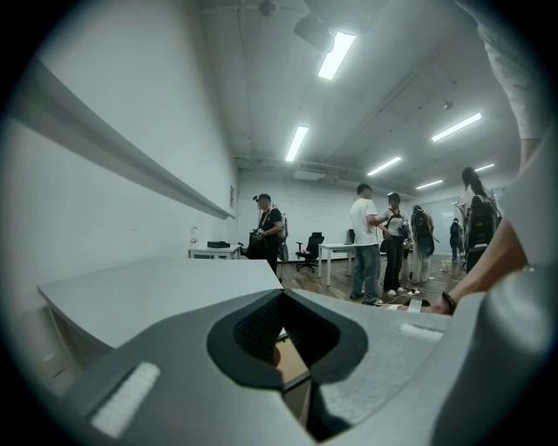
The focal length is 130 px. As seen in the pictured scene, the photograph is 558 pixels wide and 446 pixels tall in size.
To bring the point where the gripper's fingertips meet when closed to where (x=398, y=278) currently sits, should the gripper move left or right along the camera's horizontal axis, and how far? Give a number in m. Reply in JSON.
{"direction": "right", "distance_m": 1.854}

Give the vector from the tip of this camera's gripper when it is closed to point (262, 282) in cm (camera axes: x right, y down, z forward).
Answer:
(-9.7, 23.4, 50.0)

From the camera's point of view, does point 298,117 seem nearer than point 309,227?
Yes

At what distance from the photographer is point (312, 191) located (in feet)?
13.946

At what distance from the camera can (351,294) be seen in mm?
1655

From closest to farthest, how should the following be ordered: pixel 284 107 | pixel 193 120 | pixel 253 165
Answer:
pixel 193 120 → pixel 284 107 → pixel 253 165

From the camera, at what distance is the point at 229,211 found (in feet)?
9.841

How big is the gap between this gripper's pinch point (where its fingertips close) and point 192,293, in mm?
507

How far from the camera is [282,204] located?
4019 millimetres

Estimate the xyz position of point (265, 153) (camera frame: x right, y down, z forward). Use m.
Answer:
(-0.440, -1.972, 3.435)

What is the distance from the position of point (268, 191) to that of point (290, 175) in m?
0.939

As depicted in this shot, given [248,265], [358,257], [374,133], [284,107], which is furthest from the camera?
[374,133]

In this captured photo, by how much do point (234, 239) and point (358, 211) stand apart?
10.294ft

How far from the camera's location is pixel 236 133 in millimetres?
2395

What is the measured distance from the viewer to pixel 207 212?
207.3cm

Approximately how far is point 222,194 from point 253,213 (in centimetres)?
146.3

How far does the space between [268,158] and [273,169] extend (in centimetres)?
91.6

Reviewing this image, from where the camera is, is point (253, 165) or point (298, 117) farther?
point (253, 165)

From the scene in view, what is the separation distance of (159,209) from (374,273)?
95.52 inches

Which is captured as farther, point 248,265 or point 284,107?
point 284,107

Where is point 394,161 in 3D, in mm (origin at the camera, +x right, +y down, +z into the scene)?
(2754, -1521, 2454)

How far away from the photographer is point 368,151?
316.2cm

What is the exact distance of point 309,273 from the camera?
2974 mm

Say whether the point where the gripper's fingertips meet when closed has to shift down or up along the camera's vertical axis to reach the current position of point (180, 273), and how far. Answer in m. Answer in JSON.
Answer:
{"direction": "down", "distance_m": 0.219}

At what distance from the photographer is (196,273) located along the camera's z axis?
0.646 m

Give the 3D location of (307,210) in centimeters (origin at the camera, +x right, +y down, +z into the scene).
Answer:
(83.3, -43.2, 415.0)

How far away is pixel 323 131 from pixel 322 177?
153.5 centimetres
